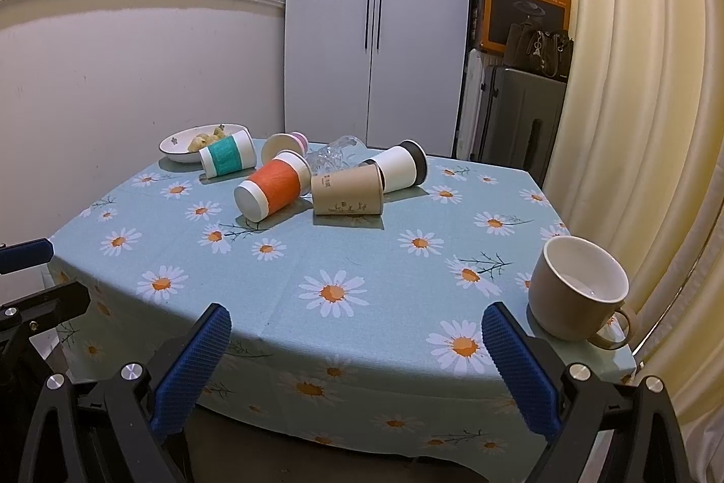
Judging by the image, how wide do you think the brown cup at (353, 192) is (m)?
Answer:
0.057 m
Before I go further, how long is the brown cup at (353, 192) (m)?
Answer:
0.087 m
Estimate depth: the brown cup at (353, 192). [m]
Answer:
0.387 m
